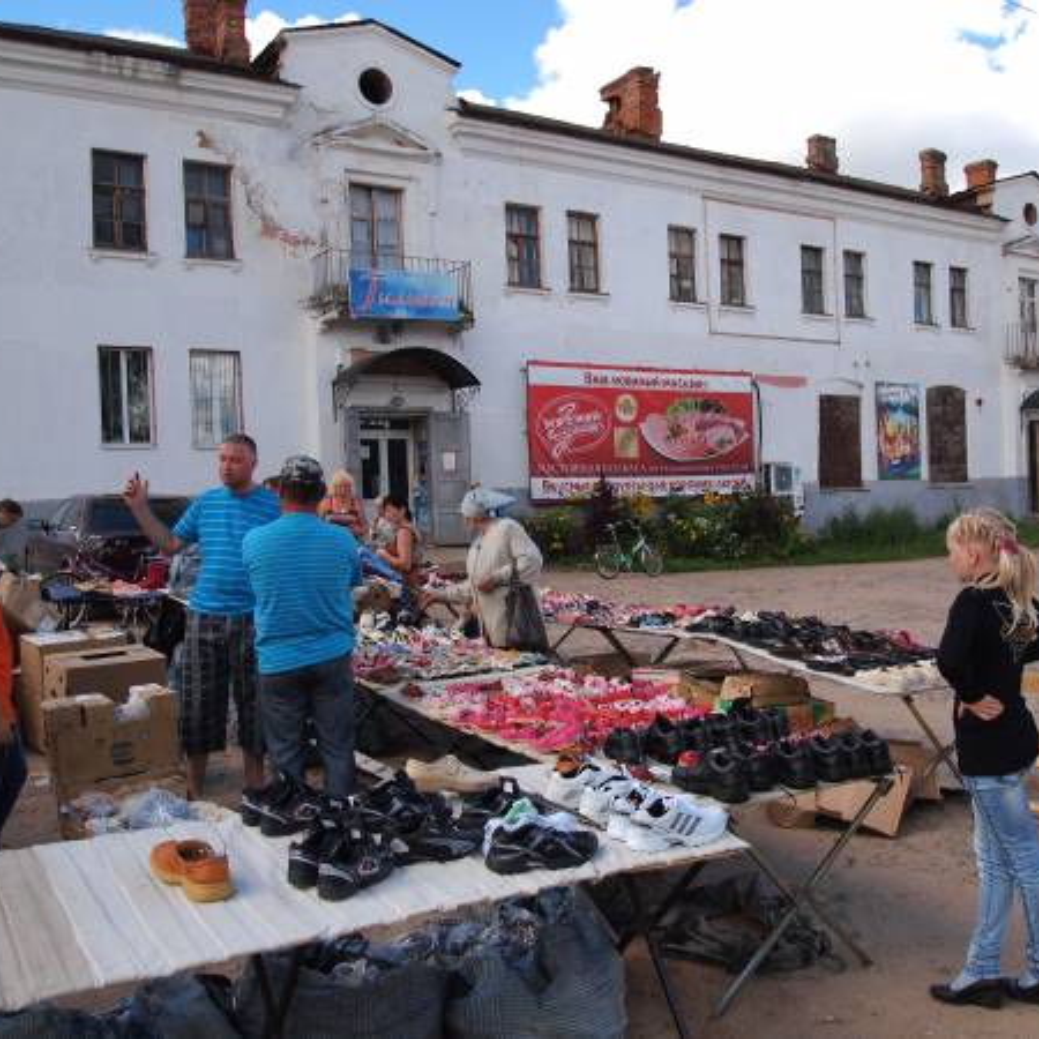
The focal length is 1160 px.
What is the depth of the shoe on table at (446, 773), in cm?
468.8
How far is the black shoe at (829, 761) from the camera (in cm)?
457.4
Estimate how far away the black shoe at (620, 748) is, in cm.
496.5
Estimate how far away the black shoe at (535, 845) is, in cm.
354.8
